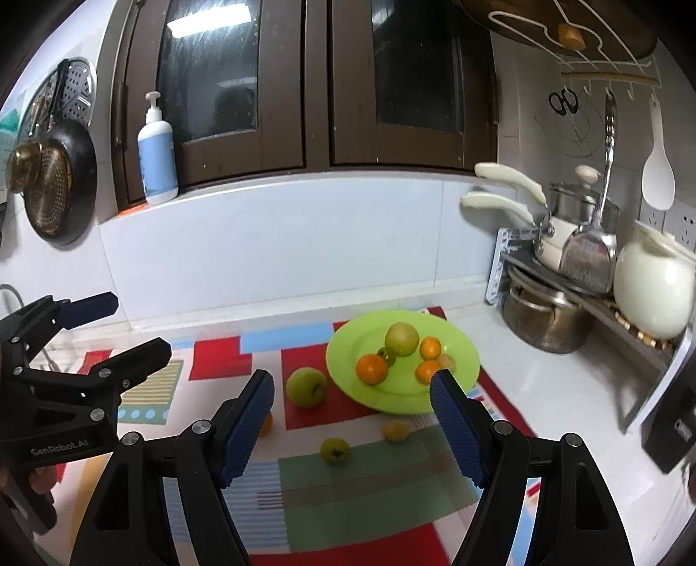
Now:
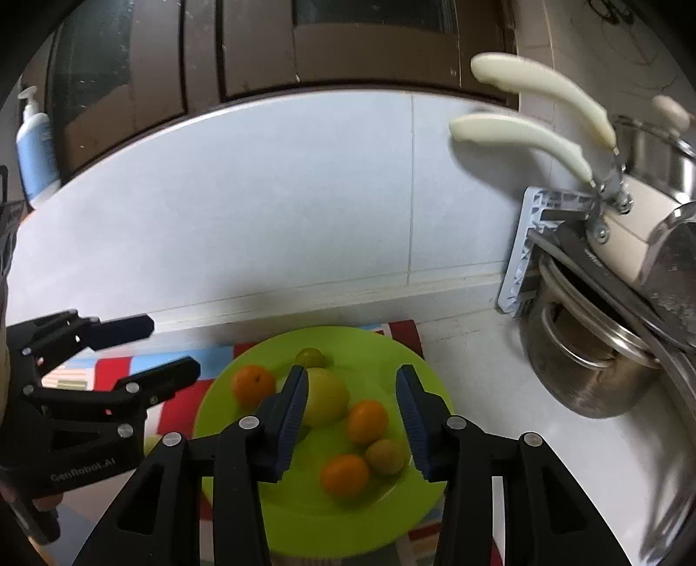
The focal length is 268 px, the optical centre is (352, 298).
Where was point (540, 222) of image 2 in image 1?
[507, 247]
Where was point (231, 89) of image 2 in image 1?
[338, 159]
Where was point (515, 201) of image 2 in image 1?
[493, 236]
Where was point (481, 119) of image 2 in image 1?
[476, 196]
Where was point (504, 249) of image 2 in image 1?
[487, 265]
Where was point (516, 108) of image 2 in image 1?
hidden
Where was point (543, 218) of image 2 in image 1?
[509, 245]
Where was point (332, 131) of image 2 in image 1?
[405, 199]
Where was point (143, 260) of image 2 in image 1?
[275, 261]
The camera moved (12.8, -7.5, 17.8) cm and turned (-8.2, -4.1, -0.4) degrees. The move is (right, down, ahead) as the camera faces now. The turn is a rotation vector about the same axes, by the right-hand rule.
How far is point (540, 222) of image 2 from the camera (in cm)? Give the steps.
Match in image 1: (507, 247)
Lens distortion: too large to triangulate
Estimated depth ≈ 22.1 cm
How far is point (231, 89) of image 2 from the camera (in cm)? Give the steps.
Match in image 1: (338, 159)
Lens distortion: too large to triangulate
Estimated depth ≈ 19.0 cm
